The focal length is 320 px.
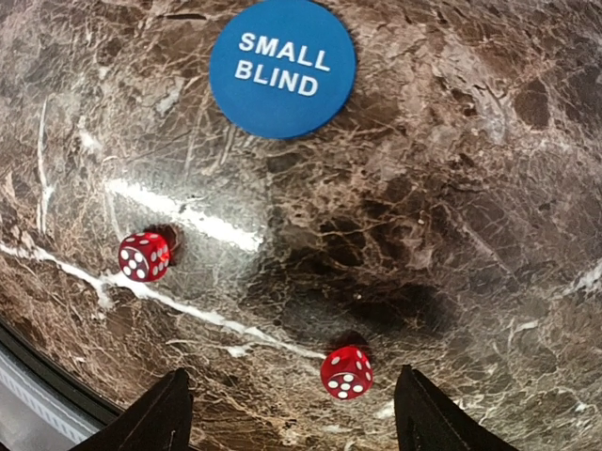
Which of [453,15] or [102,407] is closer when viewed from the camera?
[453,15]

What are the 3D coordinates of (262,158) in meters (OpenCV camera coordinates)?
(-0.010, -0.023, 0.108)

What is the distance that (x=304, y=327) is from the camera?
12.5 cm

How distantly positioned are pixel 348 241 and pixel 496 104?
71 mm

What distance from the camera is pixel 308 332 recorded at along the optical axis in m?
0.12

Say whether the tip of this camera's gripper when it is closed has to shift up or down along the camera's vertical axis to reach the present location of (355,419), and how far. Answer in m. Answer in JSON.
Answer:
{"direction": "down", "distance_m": 0.043}

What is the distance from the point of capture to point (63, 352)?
171mm

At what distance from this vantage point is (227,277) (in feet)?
0.41

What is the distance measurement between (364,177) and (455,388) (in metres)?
0.10

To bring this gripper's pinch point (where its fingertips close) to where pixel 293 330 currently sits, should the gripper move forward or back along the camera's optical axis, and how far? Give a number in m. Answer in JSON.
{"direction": "forward", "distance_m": 0.033}

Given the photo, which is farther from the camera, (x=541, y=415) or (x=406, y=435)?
(x=541, y=415)

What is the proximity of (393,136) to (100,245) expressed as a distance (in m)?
0.13

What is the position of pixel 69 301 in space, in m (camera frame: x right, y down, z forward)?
(-0.128, 0.043, 0.152)

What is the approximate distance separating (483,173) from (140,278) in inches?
5.11

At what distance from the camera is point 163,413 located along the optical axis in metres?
0.07

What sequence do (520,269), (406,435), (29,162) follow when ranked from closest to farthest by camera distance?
(406,435), (520,269), (29,162)

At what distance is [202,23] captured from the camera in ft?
0.32

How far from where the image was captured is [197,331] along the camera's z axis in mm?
137

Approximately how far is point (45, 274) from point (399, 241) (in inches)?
7.43

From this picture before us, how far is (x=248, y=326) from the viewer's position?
13.0 cm

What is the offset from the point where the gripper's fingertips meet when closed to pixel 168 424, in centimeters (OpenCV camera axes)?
(-3.5, 0.4, -1.9)

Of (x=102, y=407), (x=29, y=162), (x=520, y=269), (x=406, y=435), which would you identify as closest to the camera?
(x=406, y=435)

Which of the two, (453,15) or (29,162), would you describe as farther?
(29,162)

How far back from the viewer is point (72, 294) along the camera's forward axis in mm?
149

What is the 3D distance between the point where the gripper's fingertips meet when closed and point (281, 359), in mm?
39

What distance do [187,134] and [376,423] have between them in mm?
155

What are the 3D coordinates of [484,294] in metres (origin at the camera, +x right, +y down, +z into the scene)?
(0.074, 0.026, 0.107)
